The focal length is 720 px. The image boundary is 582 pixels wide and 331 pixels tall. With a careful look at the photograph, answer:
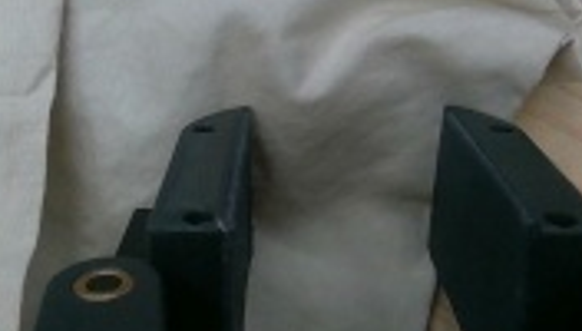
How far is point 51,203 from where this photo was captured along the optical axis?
0.337 ft

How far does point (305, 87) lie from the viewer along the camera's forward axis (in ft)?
0.337

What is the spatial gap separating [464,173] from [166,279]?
3.8cm

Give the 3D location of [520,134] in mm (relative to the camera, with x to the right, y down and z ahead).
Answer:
(28, -4, 90)

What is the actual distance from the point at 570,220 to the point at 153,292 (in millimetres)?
42

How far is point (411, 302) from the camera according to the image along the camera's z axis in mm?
97

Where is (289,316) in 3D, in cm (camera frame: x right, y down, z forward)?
(0.0, 2.0, 9.8)

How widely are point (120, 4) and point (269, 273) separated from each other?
0.173ft

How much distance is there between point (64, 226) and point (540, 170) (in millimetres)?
64

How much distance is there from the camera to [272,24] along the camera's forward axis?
0.341ft

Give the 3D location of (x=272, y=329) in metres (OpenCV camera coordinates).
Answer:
(-0.003, 0.022, 0.098)

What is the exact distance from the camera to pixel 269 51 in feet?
0.341

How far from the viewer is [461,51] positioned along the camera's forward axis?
103 mm

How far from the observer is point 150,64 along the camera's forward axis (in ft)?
0.356

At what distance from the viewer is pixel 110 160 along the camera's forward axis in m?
0.103

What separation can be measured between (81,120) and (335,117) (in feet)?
0.124

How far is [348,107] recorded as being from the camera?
10.3cm

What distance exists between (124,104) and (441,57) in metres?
0.047

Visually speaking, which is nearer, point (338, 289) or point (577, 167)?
point (338, 289)
